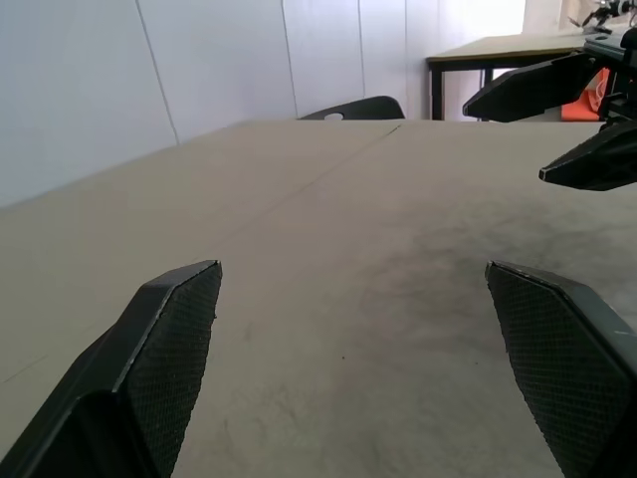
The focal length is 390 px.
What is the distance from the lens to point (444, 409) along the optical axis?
7.07 inches

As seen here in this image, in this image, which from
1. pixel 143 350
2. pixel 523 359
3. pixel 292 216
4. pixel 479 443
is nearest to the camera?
pixel 143 350

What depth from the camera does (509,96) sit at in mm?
230

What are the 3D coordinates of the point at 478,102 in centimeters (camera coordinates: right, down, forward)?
(9.2, -8.1, 23.0)

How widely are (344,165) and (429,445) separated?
42.3 centimetres

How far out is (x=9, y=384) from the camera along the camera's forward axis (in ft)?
0.786

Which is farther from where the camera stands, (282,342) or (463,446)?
(282,342)

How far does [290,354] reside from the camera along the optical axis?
22.8 cm

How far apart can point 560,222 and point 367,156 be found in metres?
0.300

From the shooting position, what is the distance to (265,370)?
21.8cm

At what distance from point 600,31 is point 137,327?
0.265 meters

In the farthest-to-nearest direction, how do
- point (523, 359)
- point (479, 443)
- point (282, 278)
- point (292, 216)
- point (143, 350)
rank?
1. point (292, 216)
2. point (282, 278)
3. point (479, 443)
4. point (523, 359)
5. point (143, 350)

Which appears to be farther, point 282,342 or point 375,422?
point 282,342

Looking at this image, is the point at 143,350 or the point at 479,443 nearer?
the point at 143,350

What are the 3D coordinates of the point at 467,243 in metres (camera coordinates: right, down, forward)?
(0.115, 0.002, 0.313)

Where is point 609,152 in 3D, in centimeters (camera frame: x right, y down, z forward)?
(13.2, -4.0, 17.9)

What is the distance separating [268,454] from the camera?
0.564ft

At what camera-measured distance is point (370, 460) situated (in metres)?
0.163

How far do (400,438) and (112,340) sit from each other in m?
0.143

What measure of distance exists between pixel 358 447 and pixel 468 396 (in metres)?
0.058

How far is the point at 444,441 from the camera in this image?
0.166 meters

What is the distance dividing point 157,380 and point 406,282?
0.751 feet

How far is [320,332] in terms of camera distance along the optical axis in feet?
0.793
